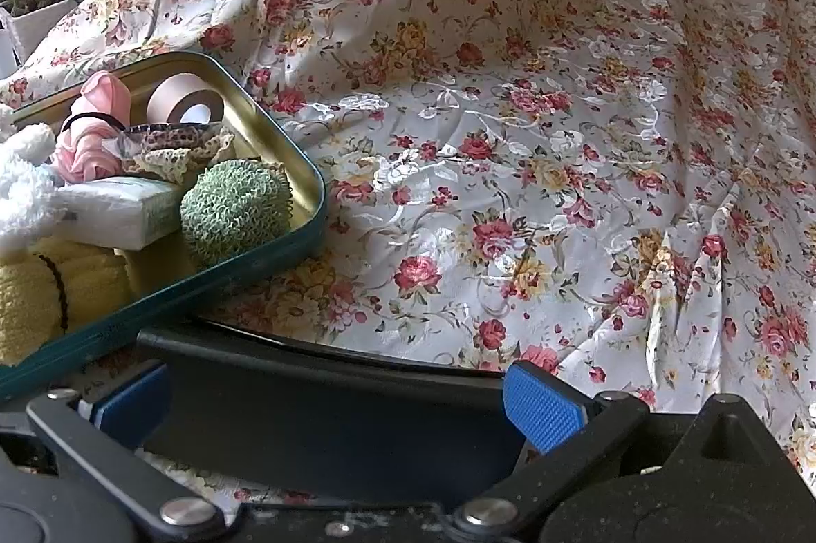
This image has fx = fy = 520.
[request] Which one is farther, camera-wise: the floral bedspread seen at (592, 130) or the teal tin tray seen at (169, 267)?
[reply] the floral bedspread
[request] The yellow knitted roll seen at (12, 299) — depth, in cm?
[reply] approx. 18.6 cm
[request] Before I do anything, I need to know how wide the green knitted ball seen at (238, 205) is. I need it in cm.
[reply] approx. 5.9 cm
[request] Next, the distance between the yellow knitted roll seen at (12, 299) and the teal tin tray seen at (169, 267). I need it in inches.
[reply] approx. 3.6 in
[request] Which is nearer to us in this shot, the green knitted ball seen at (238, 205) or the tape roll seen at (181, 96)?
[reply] the green knitted ball
